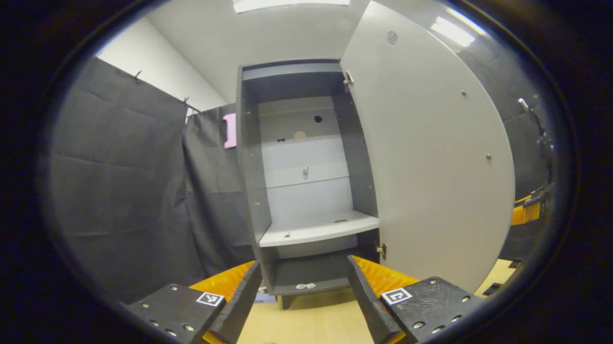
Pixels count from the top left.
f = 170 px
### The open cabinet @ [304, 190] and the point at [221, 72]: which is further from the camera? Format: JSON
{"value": "point at [221, 72]"}

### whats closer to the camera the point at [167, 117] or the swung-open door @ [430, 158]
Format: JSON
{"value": "swung-open door @ [430, 158]"}

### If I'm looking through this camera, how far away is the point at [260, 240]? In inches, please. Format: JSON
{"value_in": 17.4}

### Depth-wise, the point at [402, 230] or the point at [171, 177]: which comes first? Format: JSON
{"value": "point at [402, 230]"}

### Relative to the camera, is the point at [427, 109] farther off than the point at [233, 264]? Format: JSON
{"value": false}

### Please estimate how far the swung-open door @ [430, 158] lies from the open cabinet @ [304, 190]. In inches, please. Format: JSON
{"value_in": 22.1}

